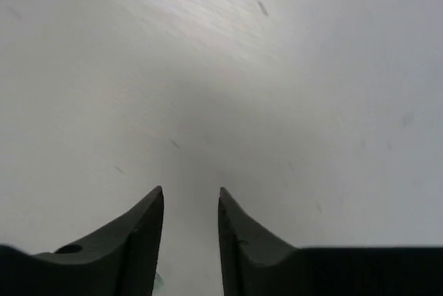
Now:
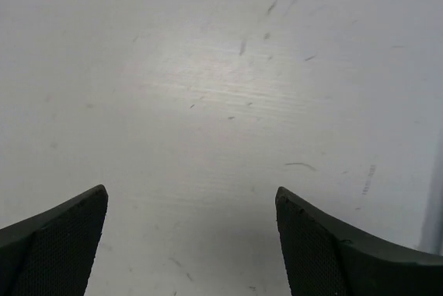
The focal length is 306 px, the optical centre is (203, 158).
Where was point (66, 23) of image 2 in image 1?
[162, 50]
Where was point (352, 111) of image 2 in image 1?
[415, 235]
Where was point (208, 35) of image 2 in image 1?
[320, 126]
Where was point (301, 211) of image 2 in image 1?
on the gripper
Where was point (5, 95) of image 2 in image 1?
[58, 103]
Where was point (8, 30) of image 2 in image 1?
[81, 28]
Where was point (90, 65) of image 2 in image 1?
[178, 108]
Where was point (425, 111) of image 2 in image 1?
out of view
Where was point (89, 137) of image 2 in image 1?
[154, 182]
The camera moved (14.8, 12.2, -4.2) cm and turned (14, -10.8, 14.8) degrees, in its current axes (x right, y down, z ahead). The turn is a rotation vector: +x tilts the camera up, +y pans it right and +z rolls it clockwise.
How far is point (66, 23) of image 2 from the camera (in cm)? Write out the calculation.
Same point in image 1: (162, 50)
Lens distortion: small
Corrected for the turn = (162, 50) rotated by (-14, 10.8, -14.8) degrees = (205, 135)
Disparity in x = 205 - 66 = 139 px
Pixels from centre = 205 - 203 = 2 px
Depth = (focal length * move right - pixels from centre * move ahead) / disparity = (306 * 14.8 - 2 * (-4.2)) / 139 = (4528.8 - (-8.4)) / 139 = 4537.2 / 139 = 32.6 cm
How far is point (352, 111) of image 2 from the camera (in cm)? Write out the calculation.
Same point in image 1: (415, 235)
Lens distortion: small
Corrected for the turn = (415, 235) rotated by (-14, 10.8, -14.8) degrees = (567, 260)
Disparity in x = 567 - 352 = 215 px
Pixels from centre = 567 - 203 = 364 px
Depth = (focal length * move right - pixels from centre * move ahead) / disparity = (306 * 14.8 - 364 * (-4.2)) / 215 = (4528.8 - (-1528.8)) / 215 = 6057.6 / 215 = 28.2 cm
